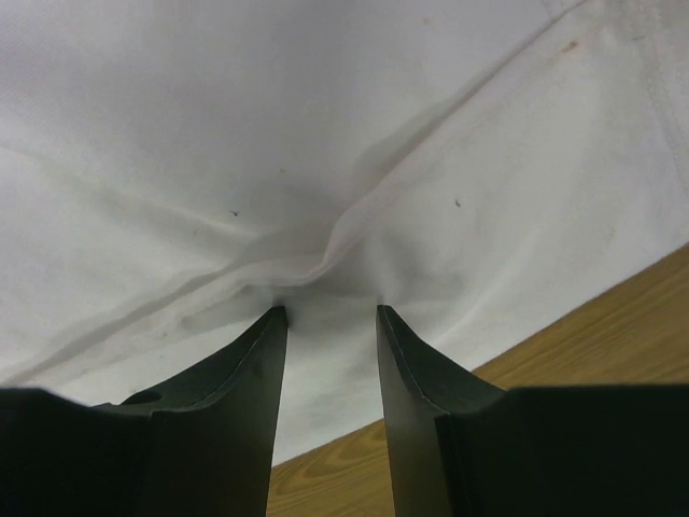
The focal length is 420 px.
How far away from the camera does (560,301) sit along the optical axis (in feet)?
0.544

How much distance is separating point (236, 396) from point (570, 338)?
153mm

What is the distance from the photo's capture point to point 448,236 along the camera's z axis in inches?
5.42

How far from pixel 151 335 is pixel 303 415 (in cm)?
7.3

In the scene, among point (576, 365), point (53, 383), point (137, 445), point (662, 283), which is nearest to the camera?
point (137, 445)

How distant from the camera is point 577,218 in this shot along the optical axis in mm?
144

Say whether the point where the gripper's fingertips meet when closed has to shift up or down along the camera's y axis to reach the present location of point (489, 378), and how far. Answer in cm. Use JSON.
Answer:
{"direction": "down", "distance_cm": 3.3}

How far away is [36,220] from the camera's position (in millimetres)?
120

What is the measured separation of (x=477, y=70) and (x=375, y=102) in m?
0.029

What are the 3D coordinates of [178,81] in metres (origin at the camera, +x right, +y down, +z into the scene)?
(-0.042, -0.045, 0.104)

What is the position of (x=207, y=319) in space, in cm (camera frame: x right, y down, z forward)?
(-4.8, 2.0, 14.5)

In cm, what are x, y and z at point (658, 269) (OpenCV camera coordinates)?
(12.4, 0.4, 16.6)

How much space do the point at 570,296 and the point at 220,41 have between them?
0.493ft

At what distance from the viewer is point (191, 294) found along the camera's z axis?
0.138m

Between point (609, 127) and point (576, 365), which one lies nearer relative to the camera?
point (609, 127)

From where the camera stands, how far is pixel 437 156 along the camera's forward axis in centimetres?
12.4

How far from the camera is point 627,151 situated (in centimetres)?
13.2

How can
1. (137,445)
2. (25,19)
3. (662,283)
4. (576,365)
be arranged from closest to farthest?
(137,445) < (25,19) < (662,283) < (576,365)

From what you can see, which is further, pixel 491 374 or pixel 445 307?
pixel 491 374

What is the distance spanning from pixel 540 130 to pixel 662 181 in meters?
0.053

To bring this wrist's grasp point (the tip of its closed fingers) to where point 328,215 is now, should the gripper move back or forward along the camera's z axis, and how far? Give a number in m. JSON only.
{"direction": "back", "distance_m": 0.019}

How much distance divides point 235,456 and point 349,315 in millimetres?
75

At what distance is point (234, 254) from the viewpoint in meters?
0.134

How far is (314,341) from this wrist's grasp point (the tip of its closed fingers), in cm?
1.5

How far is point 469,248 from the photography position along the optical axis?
0.142m

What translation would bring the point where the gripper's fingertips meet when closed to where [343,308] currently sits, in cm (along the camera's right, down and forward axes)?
(0.5, -0.3, 0.0)

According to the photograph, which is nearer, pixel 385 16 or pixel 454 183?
pixel 385 16
